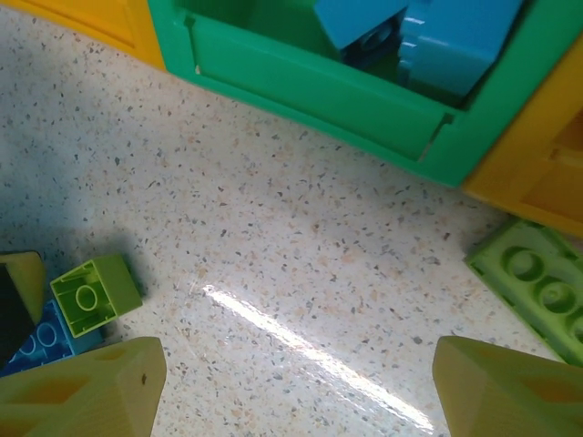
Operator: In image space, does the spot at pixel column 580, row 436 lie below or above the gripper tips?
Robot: In the picture, the spot at pixel column 580, row 436 is below the gripper tips.
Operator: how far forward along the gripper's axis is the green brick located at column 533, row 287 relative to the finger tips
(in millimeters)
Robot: About 44 mm.
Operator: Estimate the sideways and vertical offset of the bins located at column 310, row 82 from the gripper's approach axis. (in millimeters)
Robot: You'd move 4 mm to the right and 61 mm up.
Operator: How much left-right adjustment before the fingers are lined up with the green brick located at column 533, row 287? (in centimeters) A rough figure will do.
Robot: It's 9 cm to the right.
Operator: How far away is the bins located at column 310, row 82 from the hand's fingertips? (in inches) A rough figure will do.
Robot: 3 in, roughly.
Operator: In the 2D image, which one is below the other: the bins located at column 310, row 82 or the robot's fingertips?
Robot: In the 2D image, the robot's fingertips are below the bins located at column 310, row 82.
